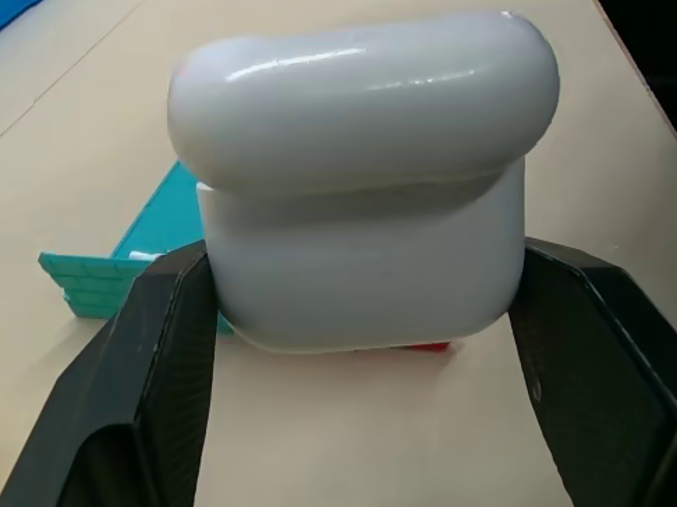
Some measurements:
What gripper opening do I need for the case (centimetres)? 4.8
